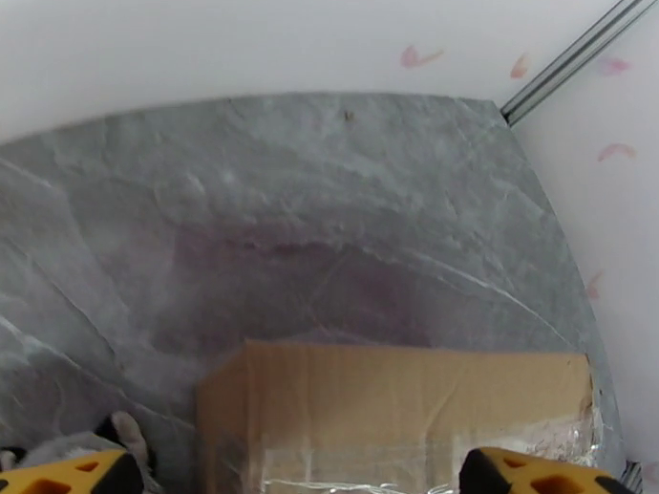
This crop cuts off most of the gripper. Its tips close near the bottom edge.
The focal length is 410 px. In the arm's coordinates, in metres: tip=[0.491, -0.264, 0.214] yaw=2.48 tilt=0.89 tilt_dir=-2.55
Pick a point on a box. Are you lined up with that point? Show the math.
Box: at (335, 446)
Going straight down, the gripper lands at: (264, 459)
Gap right in the image ≈ 0.027 m
Gap up in the image ≈ 0.004 m
Image right, in the arm's axes = (cos(yaw), sin(yaw)) = (cos(2.48), sin(2.48)) = (-0.789, 0.614)
Image up, in the arm's axes = (-sin(yaw), cos(yaw)) = (-0.614, -0.789)
Move = gap right × image right + gap up × image up = 0.027 × (-0.789, 0.614) + 0.004 × (-0.614, -0.789) = (-0.024, 0.013) m
New position = tip + move = (0.491, -0.264) + (-0.024, 0.013) = (0.467, -0.251) m
Distance to move = √((-0.024)² + 0.013²) = 0.027 m
Lined up (within 0.02 m)? 0.027 ≥ 0.02, so no
